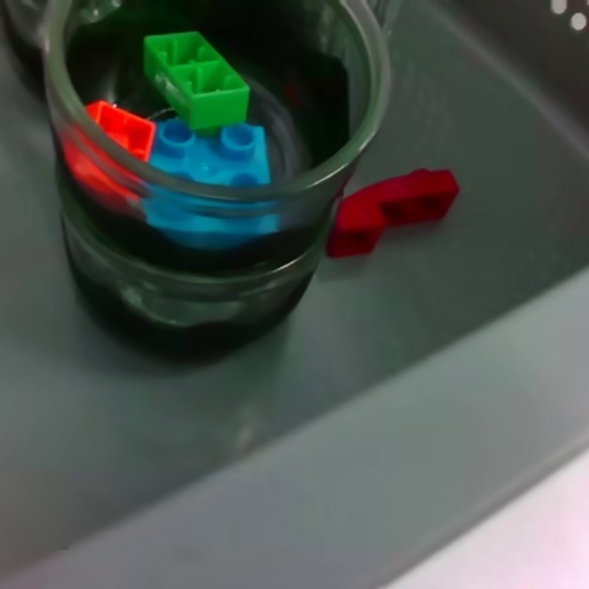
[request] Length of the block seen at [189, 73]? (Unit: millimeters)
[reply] It's about 32 mm long.
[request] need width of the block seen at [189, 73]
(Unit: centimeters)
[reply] Looks like 1.8 cm.
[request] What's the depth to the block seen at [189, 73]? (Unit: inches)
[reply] I'd say 7.7 in.
